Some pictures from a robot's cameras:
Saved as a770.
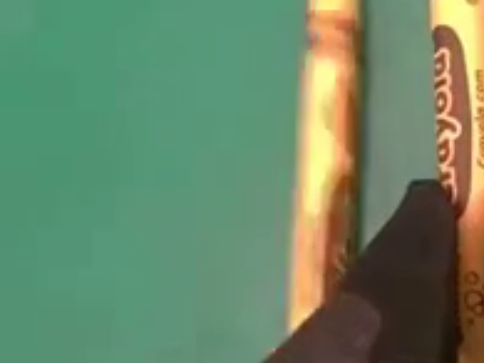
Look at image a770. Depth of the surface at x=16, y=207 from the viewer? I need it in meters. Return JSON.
{"answer_m": 0.156}
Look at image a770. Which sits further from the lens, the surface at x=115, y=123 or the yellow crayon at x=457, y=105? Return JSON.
{"answer": "surface at x=115, y=123"}
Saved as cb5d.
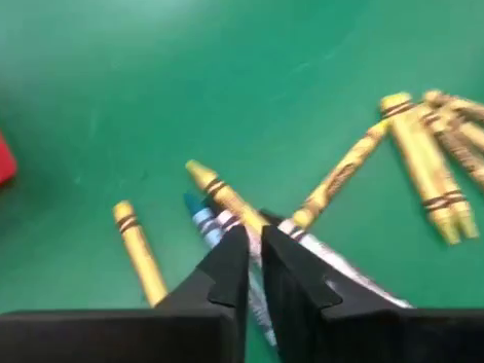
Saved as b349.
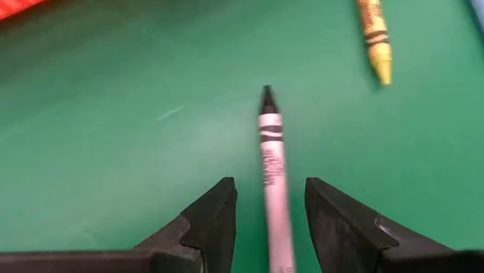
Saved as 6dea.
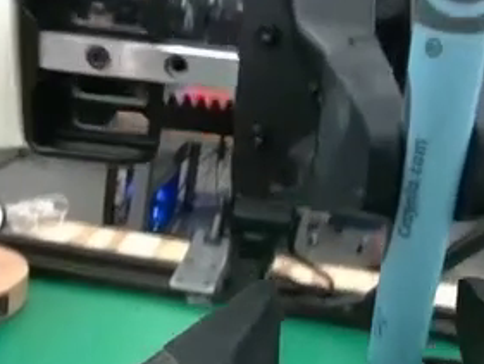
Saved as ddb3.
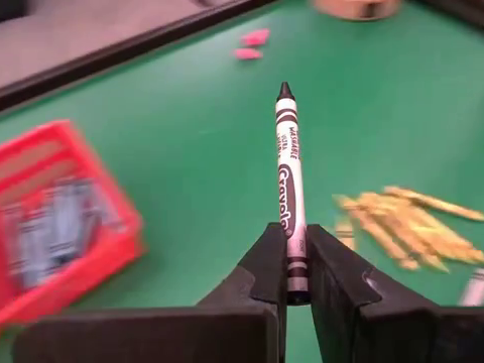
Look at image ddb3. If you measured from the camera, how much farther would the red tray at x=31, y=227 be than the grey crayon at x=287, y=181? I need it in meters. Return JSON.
{"answer_m": 0.199}
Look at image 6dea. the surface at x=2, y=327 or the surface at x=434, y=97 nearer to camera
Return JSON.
{"answer": "surface at x=434, y=97"}
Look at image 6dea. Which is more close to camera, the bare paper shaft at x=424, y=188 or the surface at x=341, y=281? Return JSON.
{"answer": "bare paper shaft at x=424, y=188"}
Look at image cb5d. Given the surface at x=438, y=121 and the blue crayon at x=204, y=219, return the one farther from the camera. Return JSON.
{"answer": "surface at x=438, y=121"}
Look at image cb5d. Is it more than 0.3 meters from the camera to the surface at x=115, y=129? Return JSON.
{"answer": false}
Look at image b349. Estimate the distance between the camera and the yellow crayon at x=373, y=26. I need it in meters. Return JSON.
{"answer_m": 0.129}
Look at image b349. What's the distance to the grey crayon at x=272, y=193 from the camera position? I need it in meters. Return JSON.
{"answer_m": 0.114}
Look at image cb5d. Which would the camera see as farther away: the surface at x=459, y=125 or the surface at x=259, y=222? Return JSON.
{"answer": "surface at x=459, y=125"}
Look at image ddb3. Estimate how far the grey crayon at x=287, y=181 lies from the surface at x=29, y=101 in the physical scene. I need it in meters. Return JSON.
{"answer_m": 0.429}
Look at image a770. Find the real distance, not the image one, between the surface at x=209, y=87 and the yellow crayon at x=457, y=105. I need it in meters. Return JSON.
{"answer_m": 0.053}
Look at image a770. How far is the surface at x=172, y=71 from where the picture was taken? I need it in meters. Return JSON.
{"answer_m": 0.152}
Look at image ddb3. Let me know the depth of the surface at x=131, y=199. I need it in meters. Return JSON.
{"answer_m": 0.336}
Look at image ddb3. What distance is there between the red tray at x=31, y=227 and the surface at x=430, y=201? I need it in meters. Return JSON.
{"answer_m": 0.373}
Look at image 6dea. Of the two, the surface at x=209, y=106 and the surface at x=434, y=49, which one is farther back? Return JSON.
{"answer": "surface at x=209, y=106"}
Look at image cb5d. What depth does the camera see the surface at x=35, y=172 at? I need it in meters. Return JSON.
{"answer_m": 0.162}
